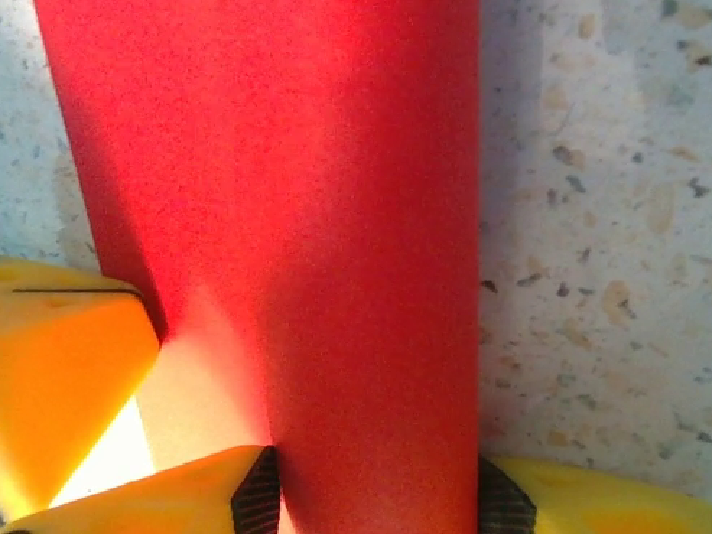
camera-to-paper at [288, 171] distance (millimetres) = 64
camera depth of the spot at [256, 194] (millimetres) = 71
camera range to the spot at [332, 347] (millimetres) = 67
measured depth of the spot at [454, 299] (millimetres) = 63
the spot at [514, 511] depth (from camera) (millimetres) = 76
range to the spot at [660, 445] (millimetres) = 73
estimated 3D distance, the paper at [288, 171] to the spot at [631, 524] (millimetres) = 60
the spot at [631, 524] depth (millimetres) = 69
